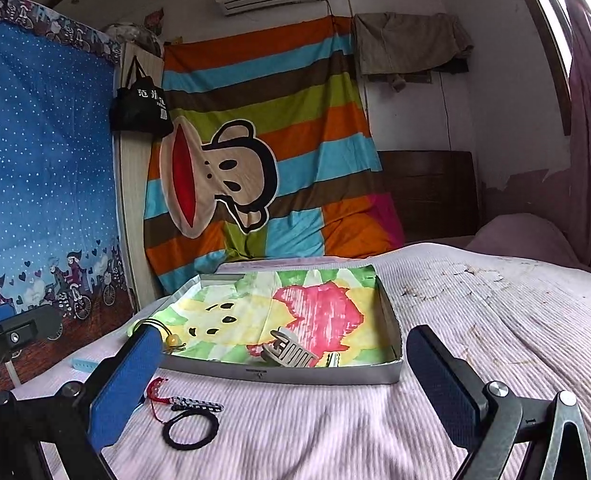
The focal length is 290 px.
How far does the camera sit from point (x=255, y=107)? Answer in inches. 63.1 inches
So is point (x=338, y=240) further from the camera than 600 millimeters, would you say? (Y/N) Y
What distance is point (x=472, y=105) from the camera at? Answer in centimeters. 148.1 centimeters
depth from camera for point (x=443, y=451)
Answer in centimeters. 16.3 centimeters
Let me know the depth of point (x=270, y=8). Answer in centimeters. 161.6 centimeters
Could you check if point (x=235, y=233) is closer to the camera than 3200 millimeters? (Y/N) Y
